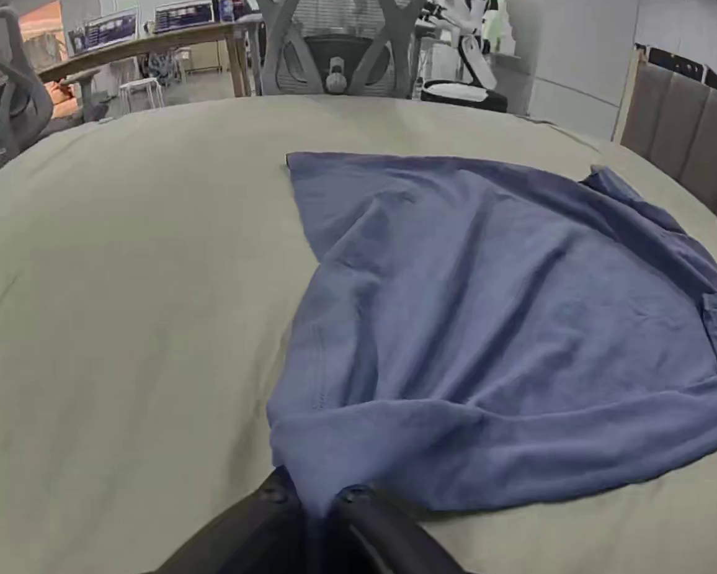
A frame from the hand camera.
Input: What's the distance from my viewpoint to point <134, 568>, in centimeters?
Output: approximately 9.5 centimeters
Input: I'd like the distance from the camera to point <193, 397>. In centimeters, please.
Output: approximately 16.9 centimeters
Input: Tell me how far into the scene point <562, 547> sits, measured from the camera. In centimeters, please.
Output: approximately 12.3 centimeters
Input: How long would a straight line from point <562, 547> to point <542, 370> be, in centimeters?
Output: approximately 10.3 centimeters
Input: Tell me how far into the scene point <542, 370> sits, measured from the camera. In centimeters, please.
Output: approximately 19.5 centimeters
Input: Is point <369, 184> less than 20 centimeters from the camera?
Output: nope
